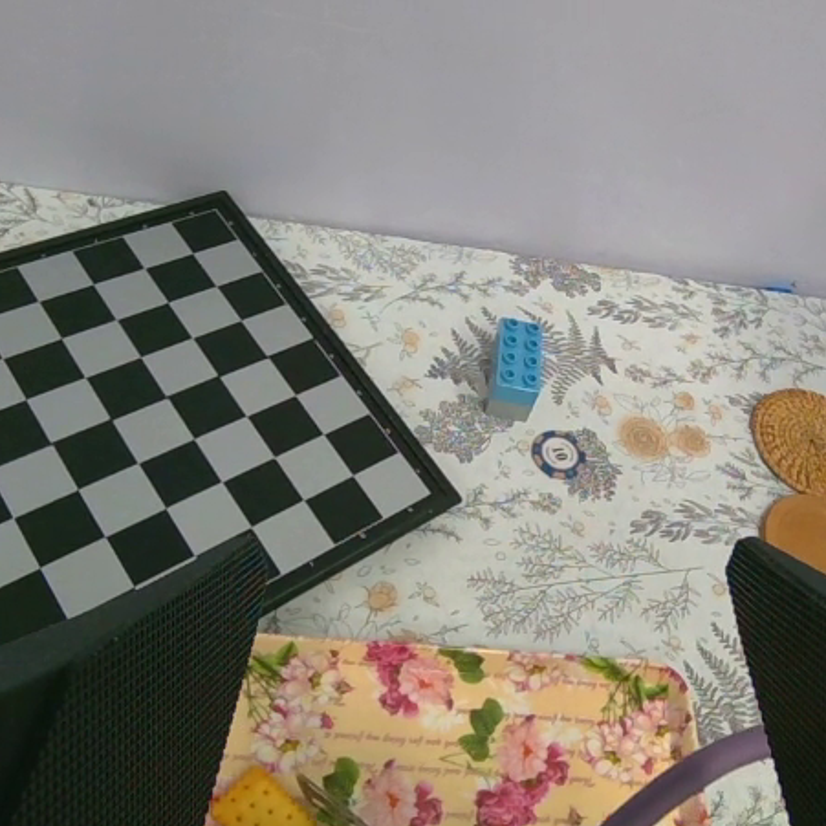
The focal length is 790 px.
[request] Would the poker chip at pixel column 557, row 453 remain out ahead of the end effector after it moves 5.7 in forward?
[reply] yes
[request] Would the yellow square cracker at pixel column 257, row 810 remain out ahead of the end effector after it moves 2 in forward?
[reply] no
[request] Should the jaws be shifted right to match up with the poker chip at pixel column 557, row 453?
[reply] yes
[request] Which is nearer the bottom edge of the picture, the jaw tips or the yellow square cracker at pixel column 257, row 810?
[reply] the yellow square cracker at pixel column 257, row 810
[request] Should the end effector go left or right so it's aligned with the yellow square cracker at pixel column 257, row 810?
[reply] left
